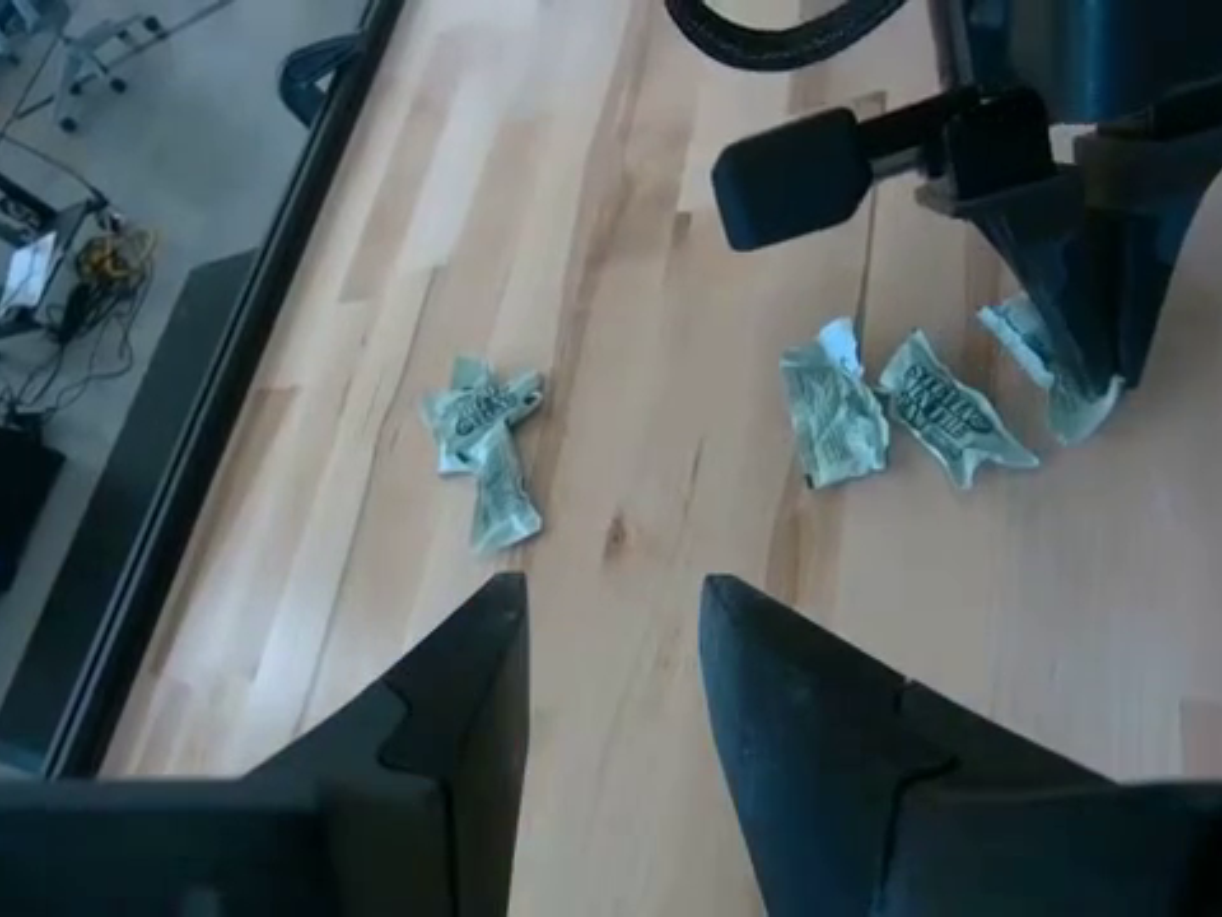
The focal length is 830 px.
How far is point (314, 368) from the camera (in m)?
0.470
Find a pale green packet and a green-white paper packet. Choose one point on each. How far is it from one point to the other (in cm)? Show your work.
Pale green packet: pixel (1011, 319), depth ≈ 26.3 cm
Green-white paper packet: pixel (950, 416), depth ≈ 25.8 cm
Difference across the image ≈ 3.9 cm
Depth difference = 26.3 − 25.8 = 0.5 cm
Straight-line distance = √(difference across the image² + depth difference²) = √(3.9² + 0.5²) = 3.9 cm
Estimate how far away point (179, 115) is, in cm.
315.9
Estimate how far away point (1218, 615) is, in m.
0.207
